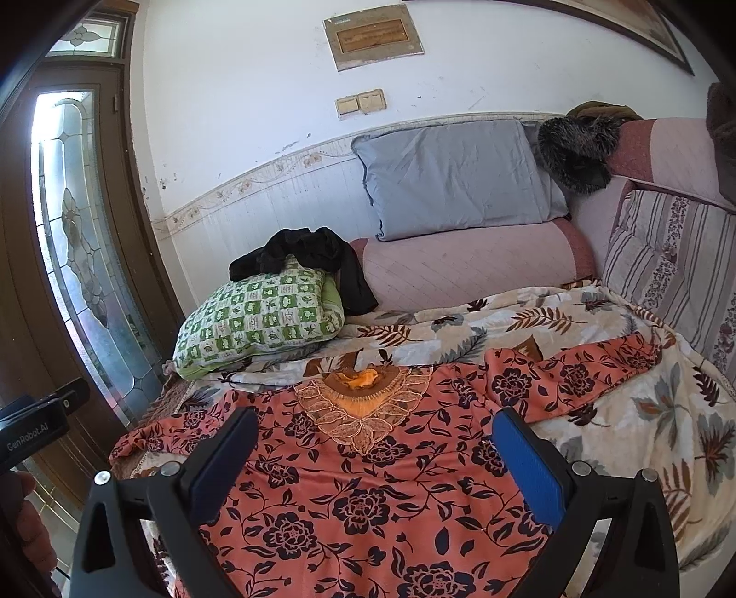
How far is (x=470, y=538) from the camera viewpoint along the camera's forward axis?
0.232 metres

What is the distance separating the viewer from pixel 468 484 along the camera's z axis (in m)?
0.299

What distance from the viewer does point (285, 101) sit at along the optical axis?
2.522ft

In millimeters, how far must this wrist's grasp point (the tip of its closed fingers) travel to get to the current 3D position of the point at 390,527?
248

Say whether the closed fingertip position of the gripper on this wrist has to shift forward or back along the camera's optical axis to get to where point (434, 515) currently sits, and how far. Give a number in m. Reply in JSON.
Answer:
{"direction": "forward", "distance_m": 0.143}

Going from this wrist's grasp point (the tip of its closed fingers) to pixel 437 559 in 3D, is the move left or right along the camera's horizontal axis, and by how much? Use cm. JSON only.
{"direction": "right", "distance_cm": 6.8}

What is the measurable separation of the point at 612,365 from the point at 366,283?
628 millimetres

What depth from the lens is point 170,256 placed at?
1061mm

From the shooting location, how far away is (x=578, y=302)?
23.67 inches

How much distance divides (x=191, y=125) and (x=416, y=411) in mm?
1373

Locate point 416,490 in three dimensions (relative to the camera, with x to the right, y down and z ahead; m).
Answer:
(0.053, 0.205, 0.305)

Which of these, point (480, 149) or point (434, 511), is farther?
point (480, 149)

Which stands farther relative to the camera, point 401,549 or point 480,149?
point 480,149

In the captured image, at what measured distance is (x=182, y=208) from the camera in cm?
98.9

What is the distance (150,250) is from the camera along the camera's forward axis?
37.11 inches

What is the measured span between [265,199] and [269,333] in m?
0.607

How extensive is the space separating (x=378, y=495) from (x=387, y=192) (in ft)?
2.567

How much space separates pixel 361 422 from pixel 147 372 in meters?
1.030

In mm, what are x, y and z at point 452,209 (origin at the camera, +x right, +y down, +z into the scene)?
(237, -342, 775)

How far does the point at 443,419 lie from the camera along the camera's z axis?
1.387 feet

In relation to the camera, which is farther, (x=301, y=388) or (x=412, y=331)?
(x=412, y=331)

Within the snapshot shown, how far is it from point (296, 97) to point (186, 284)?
3.235ft

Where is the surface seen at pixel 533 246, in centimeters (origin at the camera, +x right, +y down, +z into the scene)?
(45.4, -22.2, 69.0)

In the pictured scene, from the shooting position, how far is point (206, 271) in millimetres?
1131

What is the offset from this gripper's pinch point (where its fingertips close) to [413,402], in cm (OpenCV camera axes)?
(6.8, 9.9, 34.4)

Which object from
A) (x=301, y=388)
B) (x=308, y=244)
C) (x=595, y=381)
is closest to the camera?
(x=595, y=381)

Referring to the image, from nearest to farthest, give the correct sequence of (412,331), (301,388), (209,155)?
1. (301,388)
2. (412,331)
3. (209,155)
